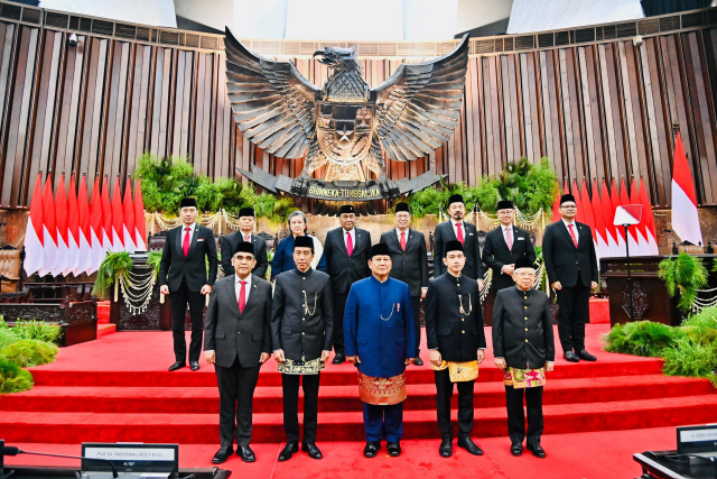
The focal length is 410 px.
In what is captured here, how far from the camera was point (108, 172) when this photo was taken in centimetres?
940

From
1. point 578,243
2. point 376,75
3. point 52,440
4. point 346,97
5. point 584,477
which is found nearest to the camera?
point 584,477

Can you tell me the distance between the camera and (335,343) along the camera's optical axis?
3574mm

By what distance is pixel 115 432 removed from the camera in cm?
274

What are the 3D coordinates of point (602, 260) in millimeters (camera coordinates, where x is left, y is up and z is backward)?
(-3271, -286, -5441)

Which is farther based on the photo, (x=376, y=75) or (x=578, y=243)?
(x=376, y=75)

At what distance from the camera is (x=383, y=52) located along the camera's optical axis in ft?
35.5

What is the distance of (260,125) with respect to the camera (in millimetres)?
9406

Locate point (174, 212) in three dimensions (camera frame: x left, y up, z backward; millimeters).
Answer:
(4117, 601, -9055)

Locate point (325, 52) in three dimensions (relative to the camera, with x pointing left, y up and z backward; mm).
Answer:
(687, 3891, -8430)

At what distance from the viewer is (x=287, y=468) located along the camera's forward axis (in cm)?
234

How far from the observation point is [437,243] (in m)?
3.53

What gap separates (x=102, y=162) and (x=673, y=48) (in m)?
13.8

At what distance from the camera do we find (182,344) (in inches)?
135

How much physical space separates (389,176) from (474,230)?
23.0 feet

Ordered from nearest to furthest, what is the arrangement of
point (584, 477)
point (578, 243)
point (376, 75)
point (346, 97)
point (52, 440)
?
point (584, 477) < point (52, 440) < point (578, 243) < point (346, 97) < point (376, 75)

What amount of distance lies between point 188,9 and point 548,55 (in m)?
11.5

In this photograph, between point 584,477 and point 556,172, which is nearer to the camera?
point 584,477

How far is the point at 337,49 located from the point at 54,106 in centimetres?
667

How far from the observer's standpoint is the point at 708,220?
921 centimetres

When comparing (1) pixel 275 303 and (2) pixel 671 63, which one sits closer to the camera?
(1) pixel 275 303

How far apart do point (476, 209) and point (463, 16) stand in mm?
8573

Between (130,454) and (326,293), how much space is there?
1.39m
